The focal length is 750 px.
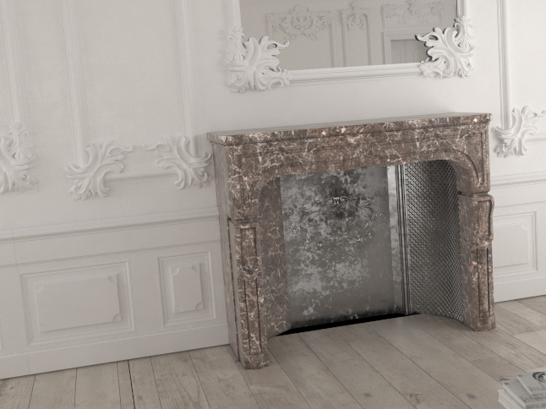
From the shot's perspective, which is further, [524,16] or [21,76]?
[524,16]

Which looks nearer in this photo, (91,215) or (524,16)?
(91,215)

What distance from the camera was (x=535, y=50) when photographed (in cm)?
462

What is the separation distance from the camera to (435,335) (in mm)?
4258

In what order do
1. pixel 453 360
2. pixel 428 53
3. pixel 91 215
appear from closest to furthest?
pixel 453 360 → pixel 91 215 → pixel 428 53

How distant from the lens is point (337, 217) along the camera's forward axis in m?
4.58

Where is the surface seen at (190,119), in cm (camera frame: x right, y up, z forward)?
(-46, 47, 415)

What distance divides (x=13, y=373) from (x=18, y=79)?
1.58 metres

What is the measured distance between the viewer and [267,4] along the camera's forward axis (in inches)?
165

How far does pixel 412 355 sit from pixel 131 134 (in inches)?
76.1

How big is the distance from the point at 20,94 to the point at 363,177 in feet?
6.63

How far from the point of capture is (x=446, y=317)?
457 centimetres

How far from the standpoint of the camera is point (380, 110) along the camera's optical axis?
14.6ft

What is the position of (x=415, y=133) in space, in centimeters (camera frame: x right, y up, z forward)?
(77, 38, 401)

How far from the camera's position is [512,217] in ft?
15.5

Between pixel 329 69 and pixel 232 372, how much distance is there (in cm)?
179

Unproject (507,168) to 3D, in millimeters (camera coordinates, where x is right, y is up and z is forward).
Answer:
(1486, 228, 4682)

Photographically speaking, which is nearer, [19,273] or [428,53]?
[19,273]

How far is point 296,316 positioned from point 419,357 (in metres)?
0.92

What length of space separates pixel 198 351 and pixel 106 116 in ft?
4.68

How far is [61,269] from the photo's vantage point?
4.12m

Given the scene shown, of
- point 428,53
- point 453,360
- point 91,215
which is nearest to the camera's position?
point 453,360

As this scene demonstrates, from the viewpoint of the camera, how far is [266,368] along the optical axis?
3977 mm
